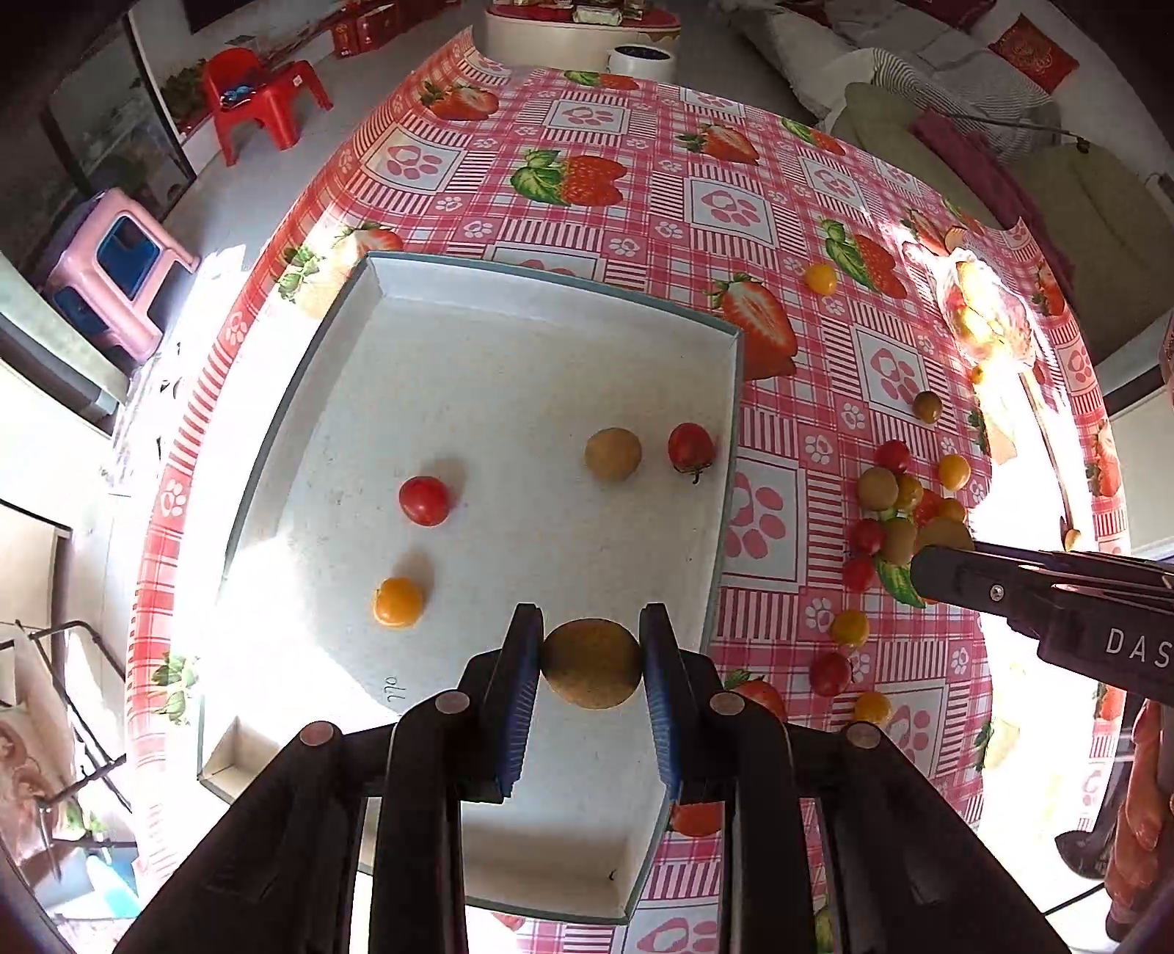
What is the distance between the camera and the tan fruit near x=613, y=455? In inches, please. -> roughly 7.6 inches
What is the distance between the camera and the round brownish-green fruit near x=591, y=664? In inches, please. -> roughly 4.1 inches
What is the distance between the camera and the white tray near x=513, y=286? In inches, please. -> roughly 8.4 inches
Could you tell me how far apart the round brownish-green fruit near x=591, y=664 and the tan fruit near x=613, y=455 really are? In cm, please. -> roughly 10.8 centimetres
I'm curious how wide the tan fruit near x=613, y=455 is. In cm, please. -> roughly 2.6 centimetres
